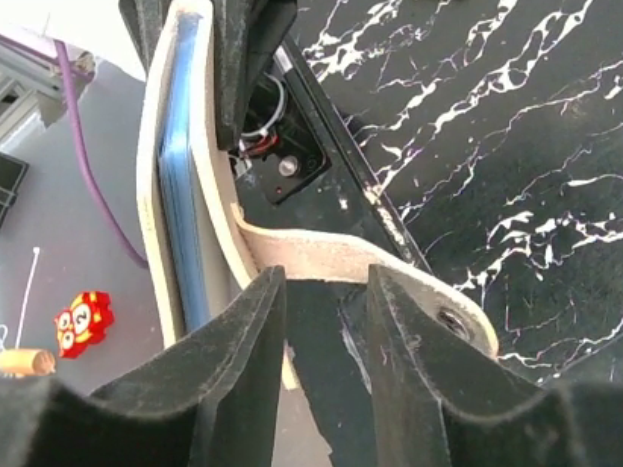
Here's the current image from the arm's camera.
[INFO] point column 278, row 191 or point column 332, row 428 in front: Point column 332, row 428.
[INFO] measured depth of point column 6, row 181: 32.0 inches.
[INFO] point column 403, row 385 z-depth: 3.1 inches.
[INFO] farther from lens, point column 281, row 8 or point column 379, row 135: Point column 379, row 135.
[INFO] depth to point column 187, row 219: 5.4 inches.
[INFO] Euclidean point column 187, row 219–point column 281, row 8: 4.4 inches.
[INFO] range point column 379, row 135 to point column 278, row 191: 4.3 inches.
